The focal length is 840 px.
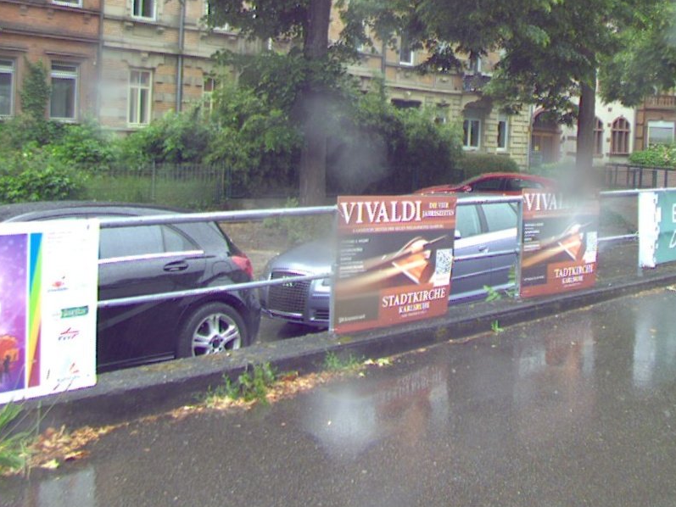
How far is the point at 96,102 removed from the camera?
1056 inches

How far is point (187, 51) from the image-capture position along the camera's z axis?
28740mm

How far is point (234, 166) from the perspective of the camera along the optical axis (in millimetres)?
22293

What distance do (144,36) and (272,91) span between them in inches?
545

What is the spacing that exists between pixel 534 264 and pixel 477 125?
3626 cm

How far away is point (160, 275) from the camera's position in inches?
256

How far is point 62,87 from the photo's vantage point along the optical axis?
26909mm

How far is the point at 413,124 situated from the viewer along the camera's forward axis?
2700 centimetres

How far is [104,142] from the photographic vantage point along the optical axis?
78.0 feet

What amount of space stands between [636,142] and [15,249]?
173 ft

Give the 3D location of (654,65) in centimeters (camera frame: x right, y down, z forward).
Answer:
(1195, -684, 3156)

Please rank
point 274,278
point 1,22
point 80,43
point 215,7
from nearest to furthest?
point 274,278, point 215,7, point 1,22, point 80,43

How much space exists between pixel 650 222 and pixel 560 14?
27.6 ft

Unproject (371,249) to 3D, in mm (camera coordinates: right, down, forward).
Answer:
(213, -25, 5524)

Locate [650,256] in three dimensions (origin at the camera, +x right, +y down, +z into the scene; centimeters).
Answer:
(294, 2, 806)

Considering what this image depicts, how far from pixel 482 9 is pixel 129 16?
18.1 meters

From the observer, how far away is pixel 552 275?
6.98 metres

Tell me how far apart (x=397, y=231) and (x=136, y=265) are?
2.05m

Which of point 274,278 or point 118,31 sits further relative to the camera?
point 118,31

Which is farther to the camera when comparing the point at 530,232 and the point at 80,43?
the point at 80,43

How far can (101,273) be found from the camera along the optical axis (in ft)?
20.1

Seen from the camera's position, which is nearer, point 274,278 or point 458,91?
point 274,278

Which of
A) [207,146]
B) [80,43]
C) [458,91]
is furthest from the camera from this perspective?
[458,91]
